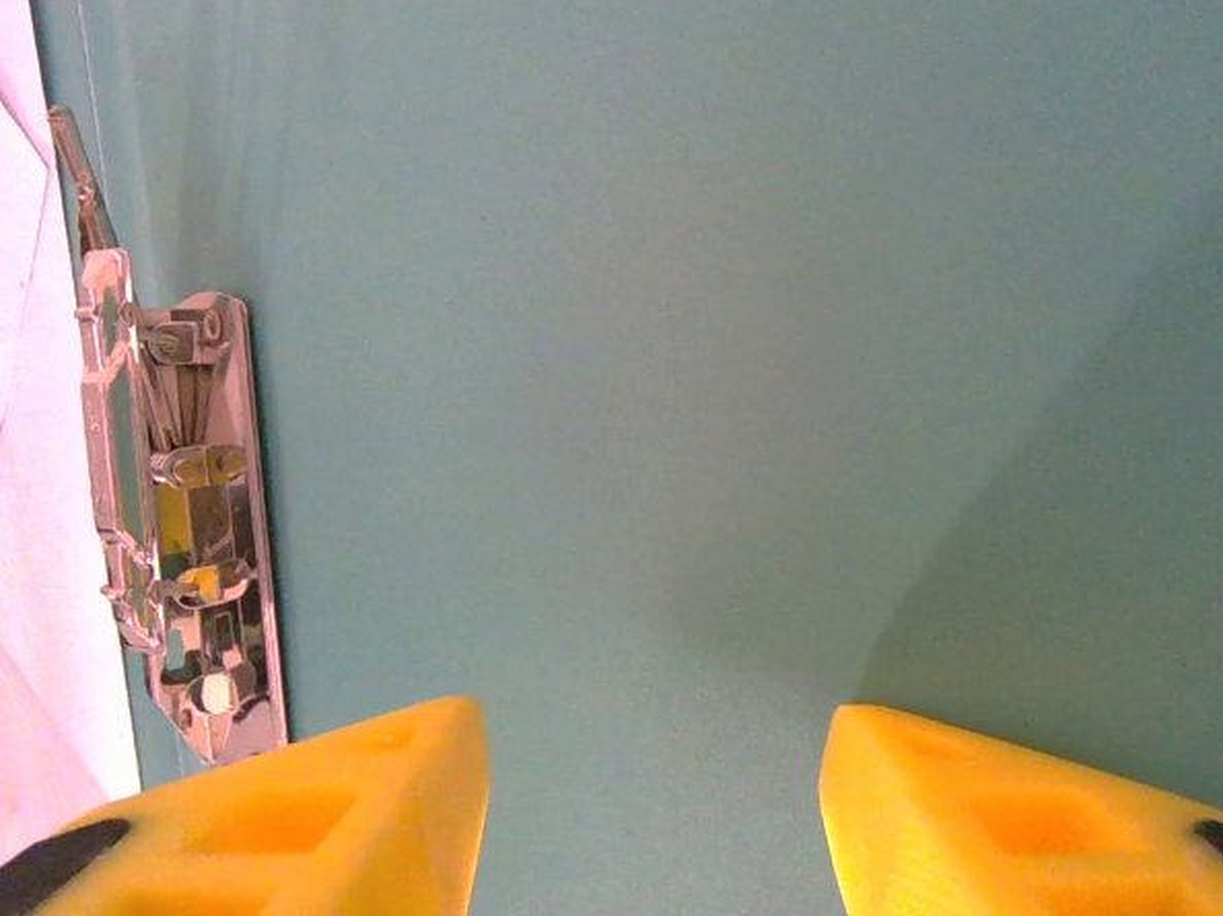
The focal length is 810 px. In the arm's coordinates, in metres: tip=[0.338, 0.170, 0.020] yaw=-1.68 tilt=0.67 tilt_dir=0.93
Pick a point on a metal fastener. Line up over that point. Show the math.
Metal fastener: pixel (176, 525)
Going straight down, the gripper lands at: (706, 711)
Error right in the image ~ -0.107 m
Error up in the image ~ 0.011 m
Image right, in the arm's axes = (cos(yaw), sin(yaw)) = (cos(-1.68), sin(-1.68)) = (-0.109, -0.994)
Image up, in the arm's axes = (-sin(yaw), cos(yaw)) = (0.994, -0.109)
Move = error right * image right + error up * image up = -0.107 * (-0.109, -0.994) + 0.011 * (0.994, -0.109) = (0.023, 0.105) m
Target = tip + move = (0.338, 0.170) + (0.023, 0.105) = (0.361, 0.275) m
Distance to move = sqrt(0.023**2 + 0.105**2) = 0.107 m
Lined up before moving (within 0.02 m)? 0.107 >= 0.02, so no
